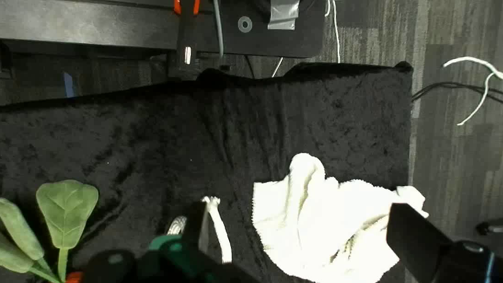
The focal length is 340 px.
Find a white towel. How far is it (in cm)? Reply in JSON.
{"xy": [331, 230], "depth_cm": 48.3}
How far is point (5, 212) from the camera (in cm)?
34.5
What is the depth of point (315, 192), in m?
0.475
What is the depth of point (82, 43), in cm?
38.1
